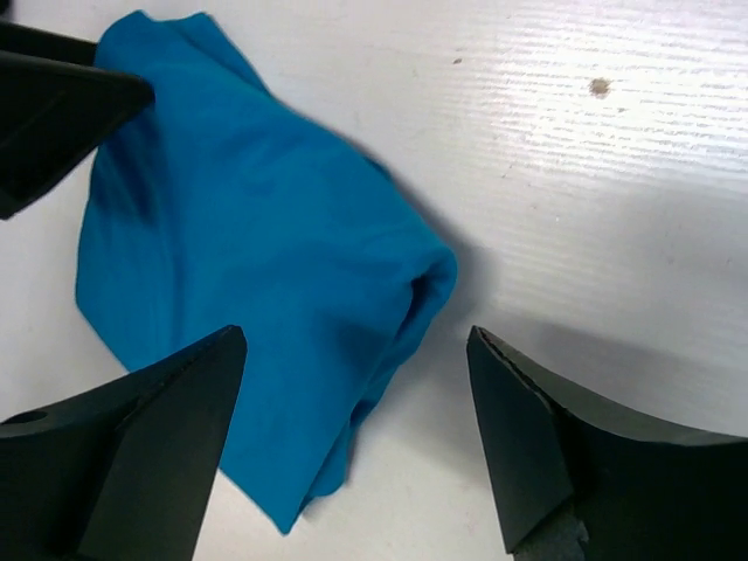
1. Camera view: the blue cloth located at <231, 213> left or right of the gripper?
Left!
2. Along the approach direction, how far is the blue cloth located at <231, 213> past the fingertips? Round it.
Approx. 9 centimeters.
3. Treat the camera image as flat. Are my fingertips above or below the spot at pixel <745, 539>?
Above.
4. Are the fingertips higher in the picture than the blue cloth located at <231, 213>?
No.
